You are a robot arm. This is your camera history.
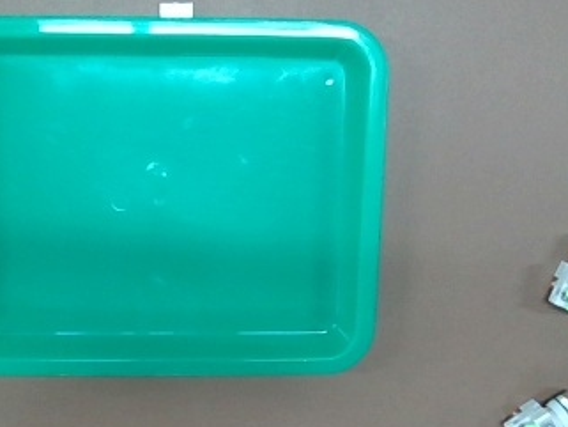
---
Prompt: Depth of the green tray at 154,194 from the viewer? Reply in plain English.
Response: The green tray at 154,194 is at a depth of 52.7 centimeters.

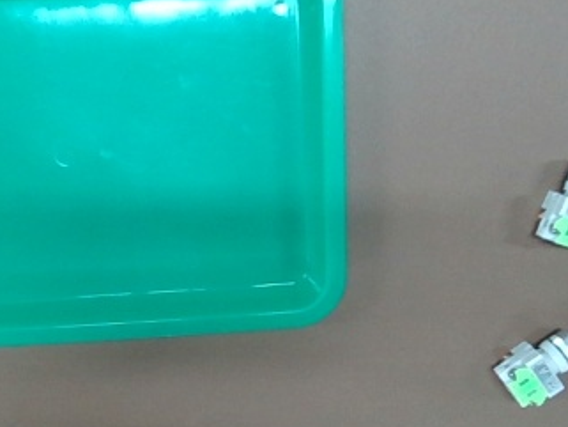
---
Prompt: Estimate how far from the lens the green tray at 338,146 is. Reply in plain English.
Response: The green tray at 338,146 sits 48.7 centimeters from the camera.

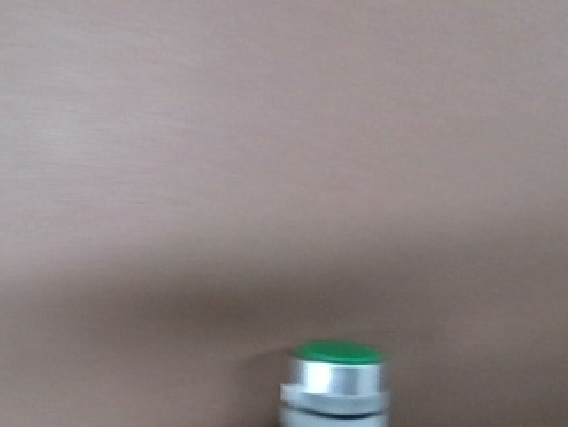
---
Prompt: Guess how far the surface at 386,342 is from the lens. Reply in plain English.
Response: The estimated depth of the surface at 386,342 from the camera is 22.0 centimeters.

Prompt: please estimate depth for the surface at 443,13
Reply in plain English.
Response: The surface at 443,13 is at a depth of 22.1 centimeters.

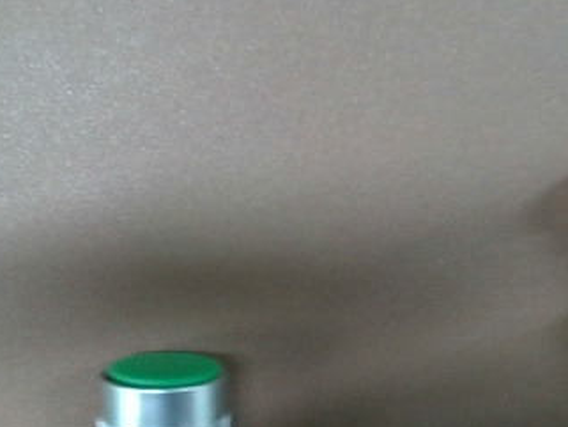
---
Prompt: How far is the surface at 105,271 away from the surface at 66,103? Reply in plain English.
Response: Between the surface at 105,271 and the surface at 66,103, the distance is 3.9 centimeters.

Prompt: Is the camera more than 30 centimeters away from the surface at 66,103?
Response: no

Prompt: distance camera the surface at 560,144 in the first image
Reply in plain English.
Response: The surface at 560,144 in the first image appears at a camera distance of 56.4 centimeters.

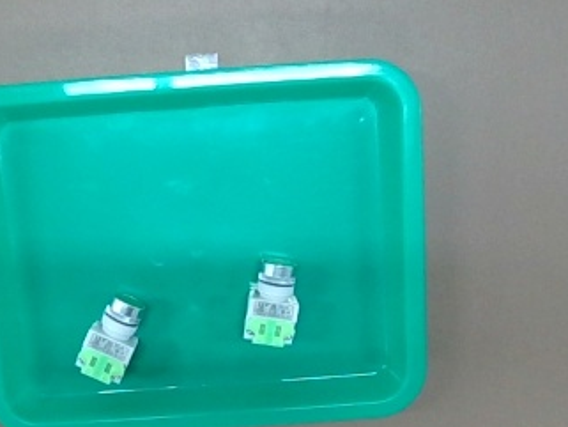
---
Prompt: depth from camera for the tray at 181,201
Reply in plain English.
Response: From the viewpoint of this photo, the tray at 181,201 is 51.9 centimeters away.

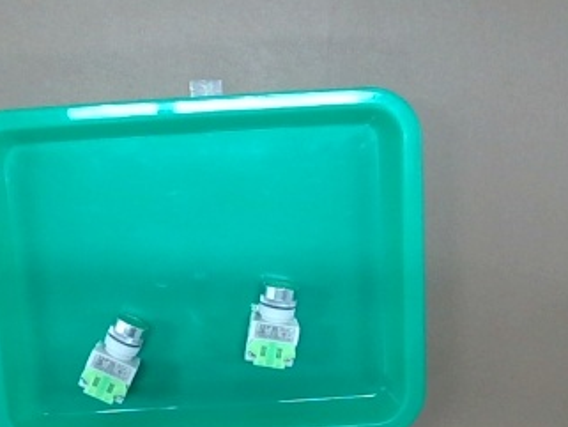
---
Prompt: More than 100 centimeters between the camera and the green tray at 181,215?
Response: no

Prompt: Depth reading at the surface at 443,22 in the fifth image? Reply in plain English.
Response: From the lens, the surface at 443,22 in the fifth image is about 52.4 centimeters away.

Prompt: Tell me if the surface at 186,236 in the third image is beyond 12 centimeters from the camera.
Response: yes

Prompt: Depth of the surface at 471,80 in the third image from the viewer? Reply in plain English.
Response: Relative to the camera, the surface at 471,80 in the third image sits at a depth of 22.3 centimeters.

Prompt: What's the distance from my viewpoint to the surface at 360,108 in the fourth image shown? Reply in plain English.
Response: The surface at 360,108 in the fourth image shown has a depth from the camera of 16.5 centimeters.

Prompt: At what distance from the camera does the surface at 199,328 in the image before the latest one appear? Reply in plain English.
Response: Measured from the camera, the surface at 199,328 in the image before the latest one is 53.0 centimeters away.

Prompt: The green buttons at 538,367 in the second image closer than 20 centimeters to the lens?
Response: no

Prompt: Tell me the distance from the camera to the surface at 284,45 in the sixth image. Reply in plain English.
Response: The camera sees the surface at 284,45 in the sixth image at a depth of 52.1 centimeters.

